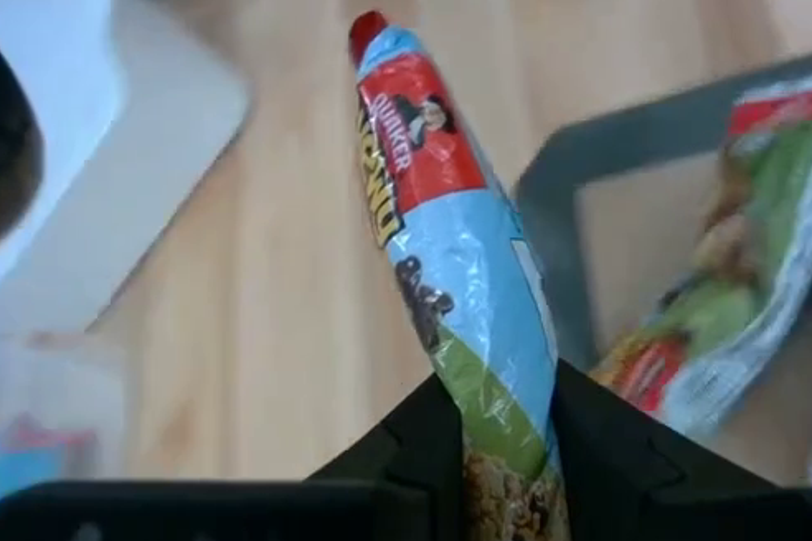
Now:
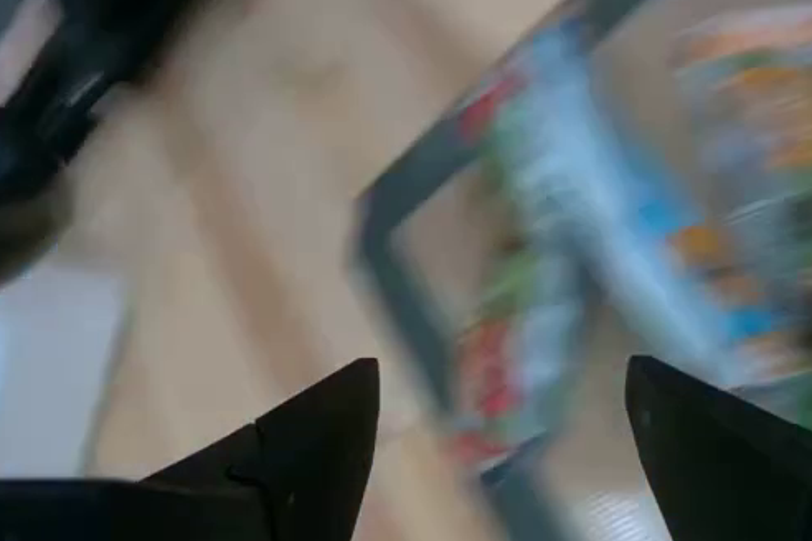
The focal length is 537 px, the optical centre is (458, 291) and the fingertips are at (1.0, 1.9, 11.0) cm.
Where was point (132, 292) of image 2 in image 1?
[261, 91]
